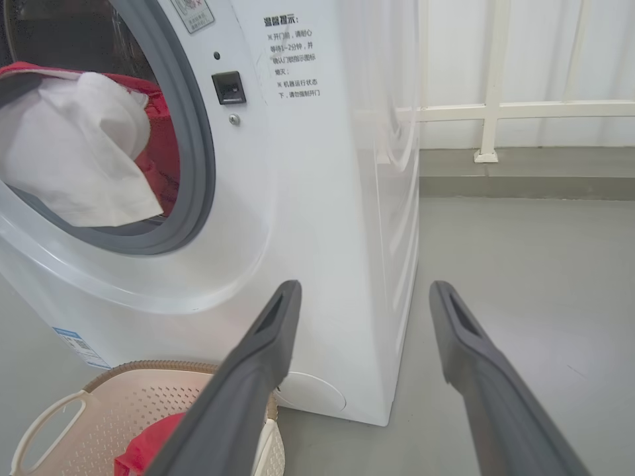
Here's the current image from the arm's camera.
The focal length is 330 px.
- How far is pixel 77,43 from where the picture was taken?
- 592 millimetres
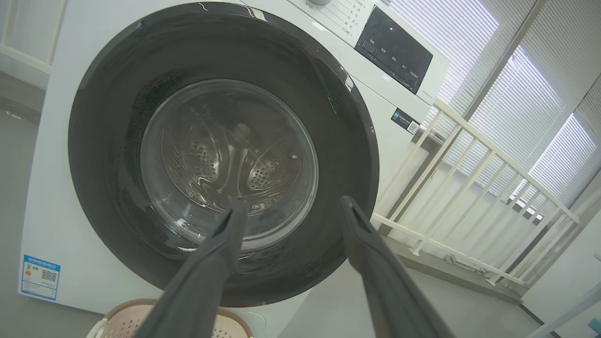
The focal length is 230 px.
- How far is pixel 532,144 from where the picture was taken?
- 1813 millimetres
